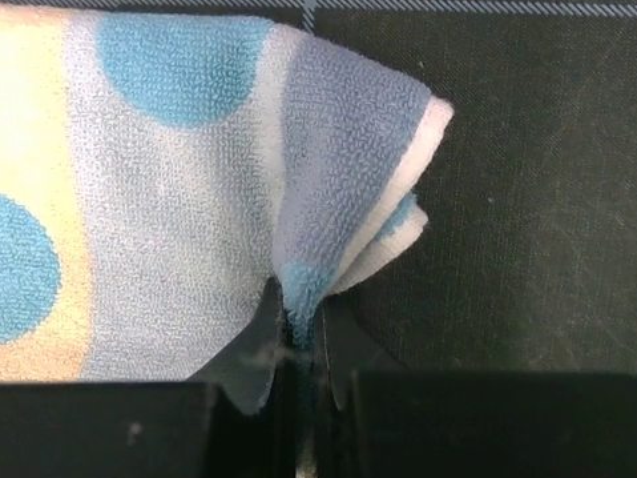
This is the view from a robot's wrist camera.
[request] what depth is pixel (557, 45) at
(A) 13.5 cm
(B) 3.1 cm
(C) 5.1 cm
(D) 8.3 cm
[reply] A
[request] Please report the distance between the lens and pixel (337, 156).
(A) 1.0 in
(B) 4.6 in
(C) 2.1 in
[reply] B
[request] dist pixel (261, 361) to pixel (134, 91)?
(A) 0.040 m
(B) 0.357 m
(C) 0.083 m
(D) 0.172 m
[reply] C
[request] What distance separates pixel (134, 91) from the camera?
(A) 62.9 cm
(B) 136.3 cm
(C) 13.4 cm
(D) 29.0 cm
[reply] C
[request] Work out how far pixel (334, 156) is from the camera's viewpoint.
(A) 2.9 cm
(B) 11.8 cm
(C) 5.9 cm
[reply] B
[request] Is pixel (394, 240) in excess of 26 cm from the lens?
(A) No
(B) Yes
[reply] A
